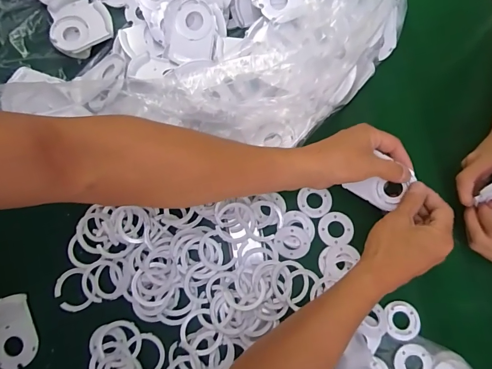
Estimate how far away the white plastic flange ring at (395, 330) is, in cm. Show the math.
Edge pixels: (402, 300), (402, 340)
Actual span ≈ 4.9 cm
Span in pixels = 340 − 300 = 40 px
Focal length ≈ 360 px
Distance from the camera = focal length × actual span / span in pixels = 360 × 4.9 / 40 = 44.1 cm
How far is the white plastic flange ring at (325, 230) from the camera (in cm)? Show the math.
Edge pixels: (317, 229), (353, 229)
Actual span ≈ 4.6 cm
Span in pixels = 353 − 317 = 36 px
Distance from the camera = focal length × actual span / span in pixels = 360 × 4.6 / 36 = 46.0 cm
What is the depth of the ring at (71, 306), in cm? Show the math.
Edge pixels: (73, 268), (73, 312)
Actual span ≈ 5.5 cm
Span in pixels = 312 − 268 = 44 px
Distance from the camera = focal length × actual span / span in pixels = 360 × 5.5 / 44 = 45.0 cm
